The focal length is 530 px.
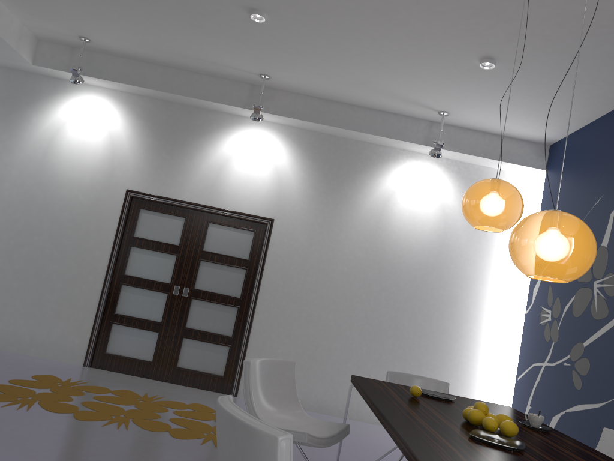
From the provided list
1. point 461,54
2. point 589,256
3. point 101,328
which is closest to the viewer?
point 589,256

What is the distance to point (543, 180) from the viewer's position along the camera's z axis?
6.41m

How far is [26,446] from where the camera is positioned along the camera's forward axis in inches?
130

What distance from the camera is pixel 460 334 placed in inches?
242

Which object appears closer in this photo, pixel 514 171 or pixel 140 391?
pixel 140 391

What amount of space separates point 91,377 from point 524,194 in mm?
5289

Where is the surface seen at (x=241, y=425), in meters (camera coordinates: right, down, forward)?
(-0.22, 0.66, 1.79)

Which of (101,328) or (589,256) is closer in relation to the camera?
(589,256)

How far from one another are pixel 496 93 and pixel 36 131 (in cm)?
513

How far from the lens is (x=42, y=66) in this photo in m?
6.05

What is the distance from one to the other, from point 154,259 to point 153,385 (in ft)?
4.60

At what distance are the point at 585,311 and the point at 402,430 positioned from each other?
3292 millimetres

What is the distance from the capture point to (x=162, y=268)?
6163 millimetres

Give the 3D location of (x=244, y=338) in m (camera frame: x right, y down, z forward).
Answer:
(-0.71, 1.23, 6.06)

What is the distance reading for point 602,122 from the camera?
201 inches

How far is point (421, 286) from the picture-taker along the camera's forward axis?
621 centimetres

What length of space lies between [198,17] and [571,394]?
472 cm

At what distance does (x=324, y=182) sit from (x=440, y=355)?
2.42 meters

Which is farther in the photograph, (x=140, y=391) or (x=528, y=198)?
(x=528, y=198)

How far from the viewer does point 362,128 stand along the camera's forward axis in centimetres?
610

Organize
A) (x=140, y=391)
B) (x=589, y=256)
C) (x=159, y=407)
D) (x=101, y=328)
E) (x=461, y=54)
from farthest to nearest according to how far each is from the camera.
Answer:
(x=101, y=328) > (x=140, y=391) > (x=159, y=407) > (x=461, y=54) > (x=589, y=256)

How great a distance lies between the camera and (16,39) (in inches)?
223

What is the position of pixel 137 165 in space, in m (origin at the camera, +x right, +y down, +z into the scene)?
(-2.00, -0.76, 6.26)
